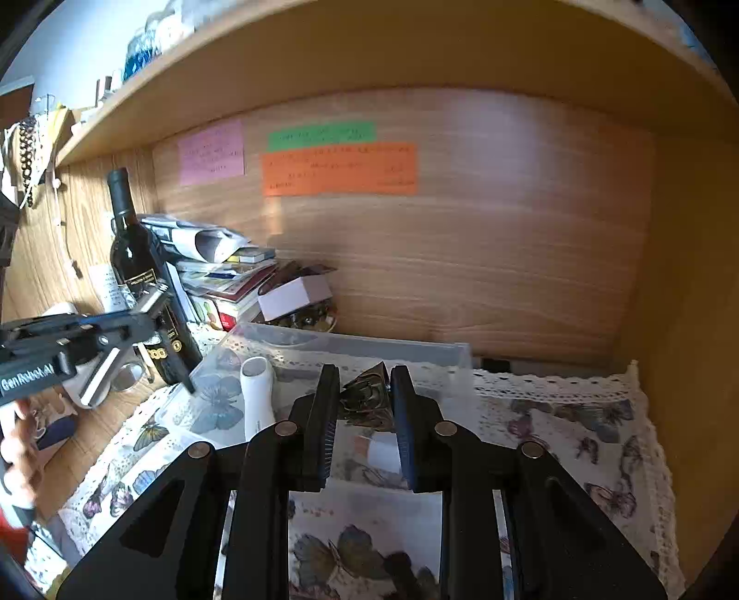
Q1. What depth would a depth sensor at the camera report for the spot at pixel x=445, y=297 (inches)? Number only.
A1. 13.8

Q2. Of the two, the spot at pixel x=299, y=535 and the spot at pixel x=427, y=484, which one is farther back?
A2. spot at pixel x=299, y=535

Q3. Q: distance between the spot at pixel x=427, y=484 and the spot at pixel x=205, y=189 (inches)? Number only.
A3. 18.4

